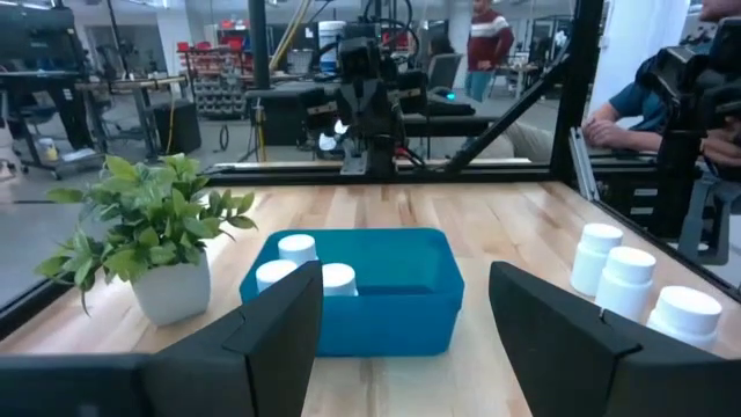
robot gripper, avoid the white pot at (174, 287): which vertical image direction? Up.
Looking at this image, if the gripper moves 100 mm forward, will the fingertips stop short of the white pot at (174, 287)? Yes.
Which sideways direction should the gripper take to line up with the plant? Left.
